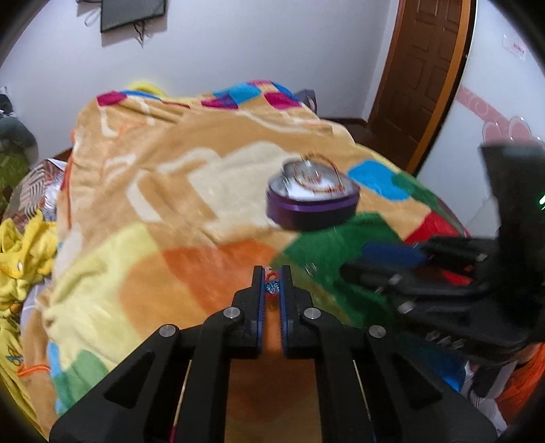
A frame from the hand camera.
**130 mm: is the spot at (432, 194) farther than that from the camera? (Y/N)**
Y.

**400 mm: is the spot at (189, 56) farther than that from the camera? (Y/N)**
Y.

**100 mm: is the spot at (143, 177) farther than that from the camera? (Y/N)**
Y.

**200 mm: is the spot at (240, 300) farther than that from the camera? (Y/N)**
N.

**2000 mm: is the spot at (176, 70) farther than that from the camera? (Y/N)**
N.

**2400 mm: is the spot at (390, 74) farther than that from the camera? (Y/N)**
N.

